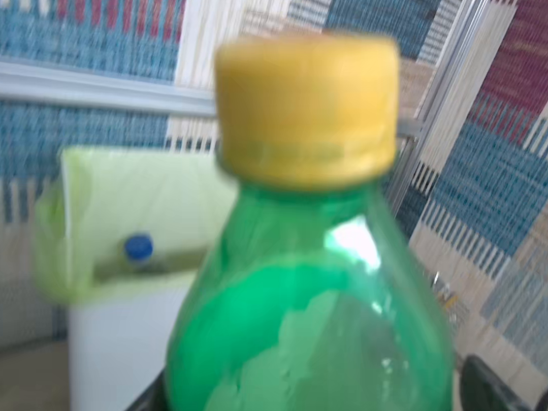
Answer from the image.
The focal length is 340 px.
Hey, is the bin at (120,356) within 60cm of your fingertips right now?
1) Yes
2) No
1) Yes

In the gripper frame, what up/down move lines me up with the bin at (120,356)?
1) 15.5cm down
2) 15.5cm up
1) 15.5cm down

